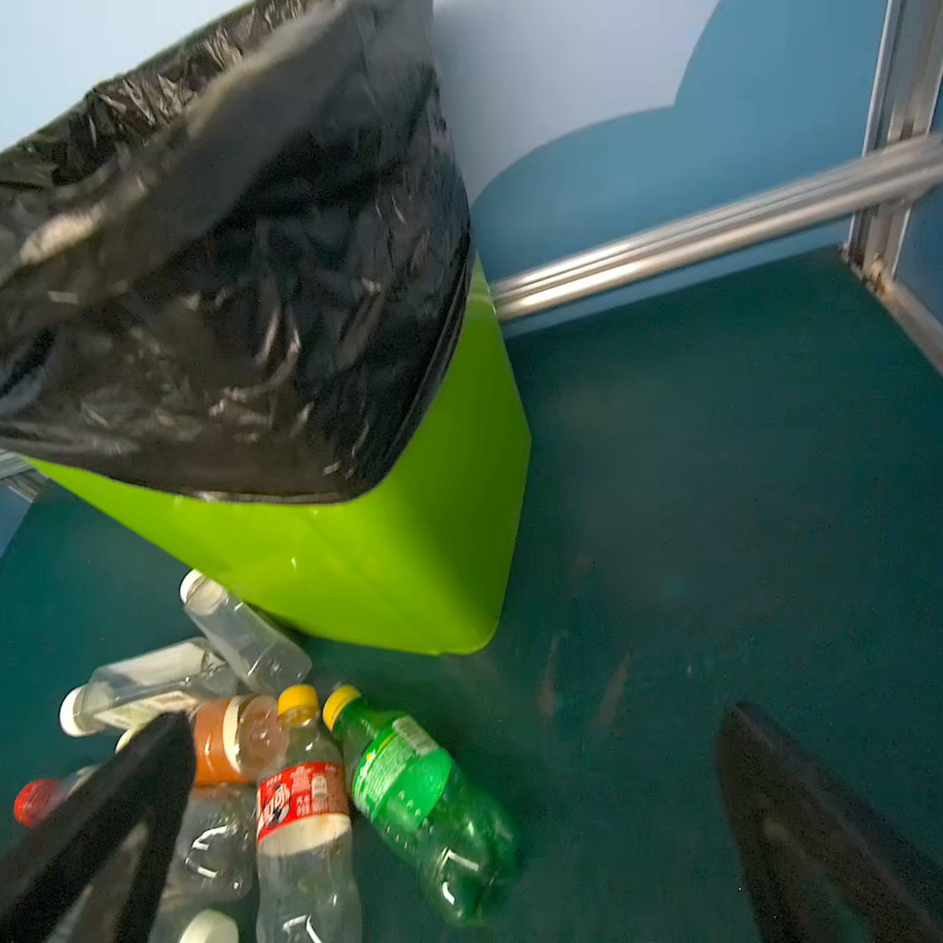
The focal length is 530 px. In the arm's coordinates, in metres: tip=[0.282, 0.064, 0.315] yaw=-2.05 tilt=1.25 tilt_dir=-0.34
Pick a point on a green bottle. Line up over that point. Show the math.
Green bottle: at (446, 827)
Where the gripper would land: (630, 893)
Offset right in the image ≈ -0.092 m
Offset up in the image ≈ 0.028 m
Image right, in the arm's axes = (cos(yaw), sin(yaw)) = (cos(-2.05), sin(-2.05)) = (-0.461, -0.887)
Image up, in the arm's axes = (-sin(yaw), cos(yaw)) = (0.887, -0.461)
Move = offset right * image right + offset up * image up = -0.092 * (-0.461, -0.887) + 0.028 * (0.887, -0.461) = (0.067, 0.069) m
New position = tip + move = (0.282, 0.064) + (0.067, 0.069) = (0.349, 0.133) m
Distance to move = sqrt(0.067^2 + 0.069^2) = 0.096 m
Already lined up (within 0.02 m)? 0.096 >= 0.02, so no
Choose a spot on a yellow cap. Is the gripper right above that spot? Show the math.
Yellow cap: at (347, 692)
Where the gripper would land: (630, 893)
Offset right in the image ≈ -0.175 m
Offset up in the image ≈ 0.113 m
Image right, in the arm's axes = (cos(yaw), sin(yaw)) = (cos(-2.05), sin(-2.05)) = (-0.461, -0.887)
Image up, in the arm's axes = (-sin(yaw), cos(yaw)) = (0.887, -0.461)
Move = offset right * image right + offset up * image up = -0.175 * (-0.461, -0.887) + 0.113 * (0.887, -0.461) = (0.181, 0.103) m
New position = tip + move = (0.282, 0.064) + (0.181, 0.103) = (0.463, 0.167) m
Distance to move = sqrt(0.181^2 + 0.103^2) = 0.208 m
Lined up (within 0.02 m)? 0.208 >= 0.02, so no
